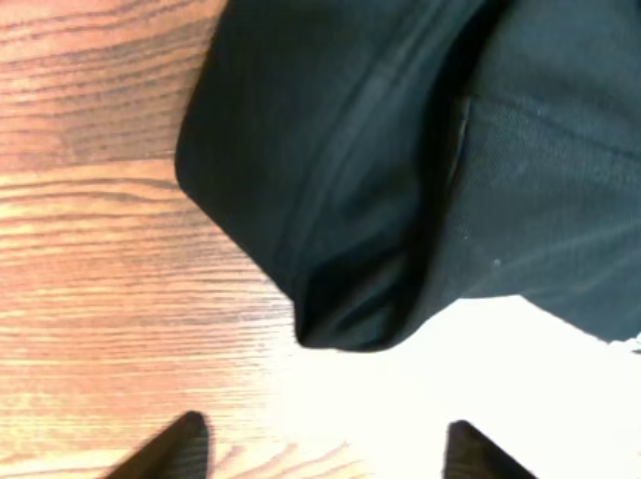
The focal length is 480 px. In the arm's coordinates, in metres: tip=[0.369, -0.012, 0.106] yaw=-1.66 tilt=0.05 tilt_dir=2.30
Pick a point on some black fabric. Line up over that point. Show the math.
Black fabric: at (444, 150)
Where the gripper would land: (337, 223)
Gap right in the picture ≈ 0.038 m
Gap up in the picture ≈ 0.031 m
Picture right, in the arm's axes = (cos(yaw), sin(yaw)) = (cos(-1.66), sin(-1.66)) = (-0.089, -0.996)
Picture up, in the arm's axes = (-sin(yaw), cos(yaw)) = (0.996, -0.089)
Move = gap right × picture right + gap up × picture up = 0.038 × (-0.089, -0.996) + 0.031 × (0.996, -0.089) = (0.027, -0.041) m
New position = tip + move = (0.369, -0.012) + (0.027, -0.041) = (0.396, -0.053) m
Length of the move = √(0.027² + (-0.041)²) = 0.049 m
Lined up before moving (within 0.02 m)? 0.049 ≥ 0.02, so no
